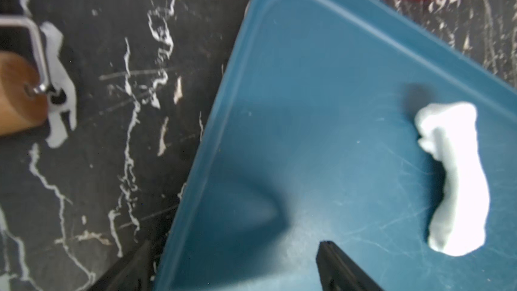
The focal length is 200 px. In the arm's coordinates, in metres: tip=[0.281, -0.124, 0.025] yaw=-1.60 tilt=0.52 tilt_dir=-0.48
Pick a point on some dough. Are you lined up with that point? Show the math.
Dough: at (444, 122)
Spot straight below the gripper: (231, 238)
Gap right in the picture ≈ 0.123 m
Gap up in the picture ≈ 0.059 m
Picture right, in the arm's axes = (cos(yaw), sin(yaw)) = (cos(-1.60), sin(-1.60)) = (-0.029, -1.000)
Picture up, in the arm's axes = (-sin(yaw), cos(yaw)) = (1.000, -0.029)
Move = gap right × picture right + gap up × picture up = 0.123 × (-0.029, -1.000) + 0.059 × (1.000, -0.029) = (0.055, -0.125) m
New position = tip + move = (0.281, -0.124) + (0.055, -0.125) = (0.336, -0.249) m
Distance to move = √(0.055² + (-0.125)²) = 0.137 m
Lined up (within 0.02 m)? 0.137 ≥ 0.02, so no
